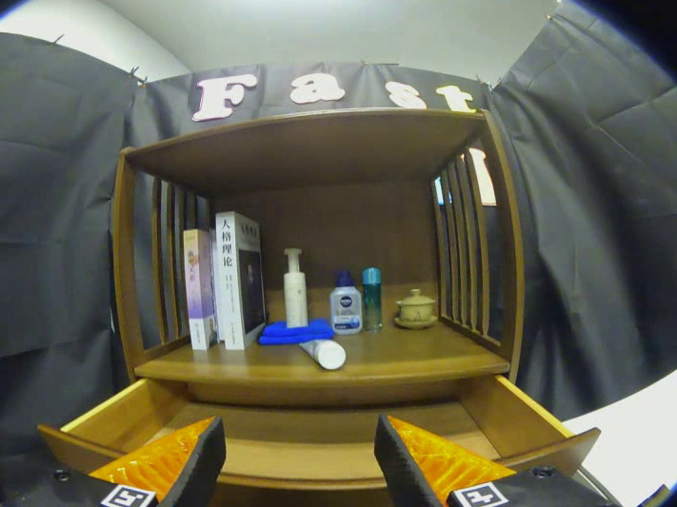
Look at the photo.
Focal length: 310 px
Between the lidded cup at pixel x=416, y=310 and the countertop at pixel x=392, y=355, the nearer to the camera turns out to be the countertop.
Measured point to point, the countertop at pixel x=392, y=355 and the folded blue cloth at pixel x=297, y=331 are 19 cm apart.
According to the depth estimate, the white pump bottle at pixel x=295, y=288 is 62 cm from the camera.
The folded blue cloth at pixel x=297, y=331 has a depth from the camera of 55 cm.
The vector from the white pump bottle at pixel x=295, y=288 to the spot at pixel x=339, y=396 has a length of 26 cm.
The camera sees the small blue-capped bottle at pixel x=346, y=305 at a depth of 60 cm.
